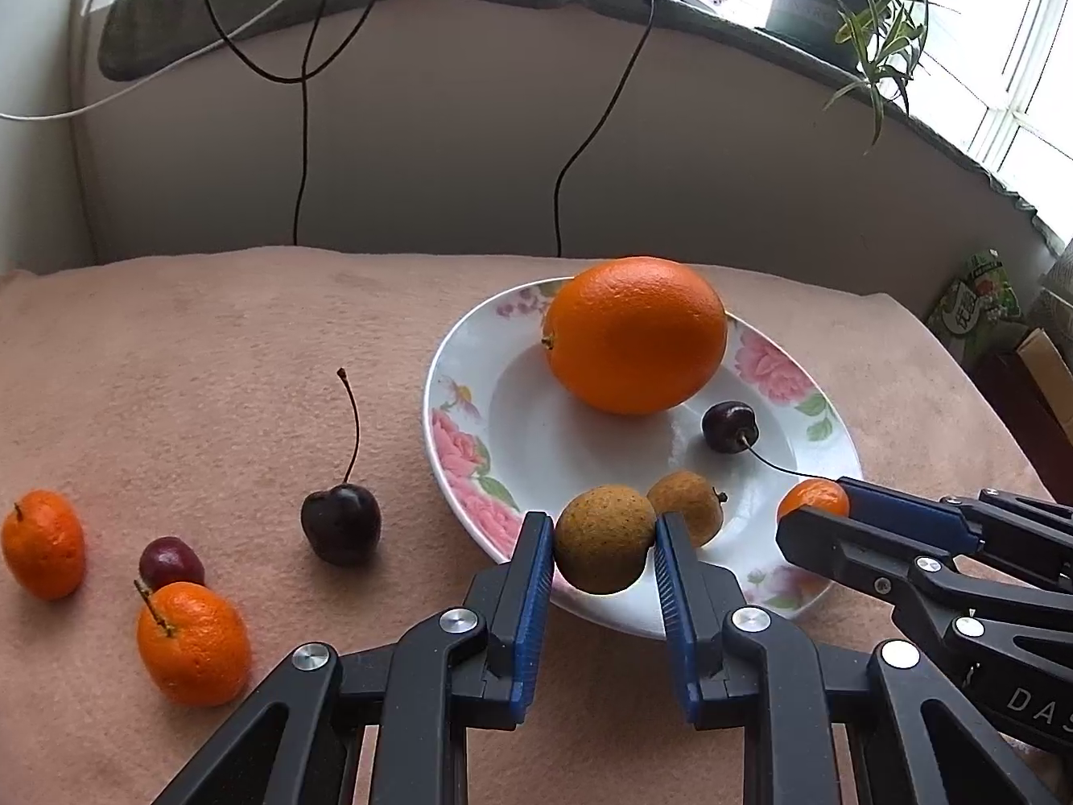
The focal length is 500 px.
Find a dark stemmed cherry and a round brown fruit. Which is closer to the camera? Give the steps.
Dark stemmed cherry: at (343, 517), depth ≈ 13.3 cm
Round brown fruit: at (607, 524), depth ≈ 11.2 cm
Depths: 11.2 < 13.3
Closer: round brown fruit
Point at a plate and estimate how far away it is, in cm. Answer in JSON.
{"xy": [513, 443], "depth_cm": 18.4}
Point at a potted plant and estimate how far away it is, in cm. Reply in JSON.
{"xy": [857, 15], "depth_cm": 31.3}
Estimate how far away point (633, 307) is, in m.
0.177
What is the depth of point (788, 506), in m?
0.147
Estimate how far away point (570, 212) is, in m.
0.427
